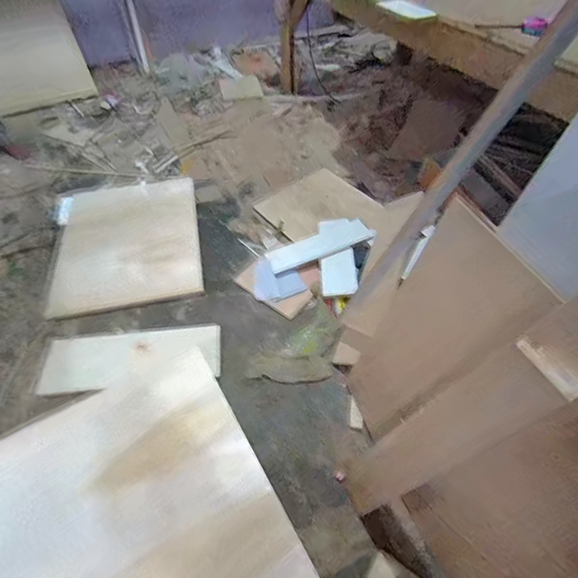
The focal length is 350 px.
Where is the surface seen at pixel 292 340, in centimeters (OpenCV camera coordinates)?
(1.4, 19.5, 131.0)

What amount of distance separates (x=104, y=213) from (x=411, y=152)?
5.247ft

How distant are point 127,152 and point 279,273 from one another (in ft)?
4.33

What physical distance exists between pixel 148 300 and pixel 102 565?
0.88 meters

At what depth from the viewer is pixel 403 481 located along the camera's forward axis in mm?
998

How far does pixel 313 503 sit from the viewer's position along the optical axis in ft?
3.31

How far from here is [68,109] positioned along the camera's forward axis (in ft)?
7.56

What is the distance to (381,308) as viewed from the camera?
116.2cm

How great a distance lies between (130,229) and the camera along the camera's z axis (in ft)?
5.43

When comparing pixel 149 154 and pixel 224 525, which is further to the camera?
pixel 149 154

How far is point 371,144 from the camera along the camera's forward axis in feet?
6.58

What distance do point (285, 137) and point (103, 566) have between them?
81.67 inches

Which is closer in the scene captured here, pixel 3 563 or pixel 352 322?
pixel 3 563

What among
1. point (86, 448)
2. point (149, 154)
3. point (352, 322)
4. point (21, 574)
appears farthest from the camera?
point (149, 154)

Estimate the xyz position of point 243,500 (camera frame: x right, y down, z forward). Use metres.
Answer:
(-0.108, 0.496, 0.812)

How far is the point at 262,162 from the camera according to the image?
208.8cm

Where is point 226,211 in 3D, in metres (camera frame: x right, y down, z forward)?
(-0.315, -0.395, 1.760)

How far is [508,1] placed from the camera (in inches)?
42.35

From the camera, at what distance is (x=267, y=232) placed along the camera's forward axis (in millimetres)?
1656

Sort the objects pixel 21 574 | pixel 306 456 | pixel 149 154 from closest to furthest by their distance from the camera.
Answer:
pixel 21 574
pixel 306 456
pixel 149 154

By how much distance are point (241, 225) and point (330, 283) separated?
0.57 meters

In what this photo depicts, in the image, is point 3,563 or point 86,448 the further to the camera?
point 86,448

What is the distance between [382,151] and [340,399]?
56.81 inches
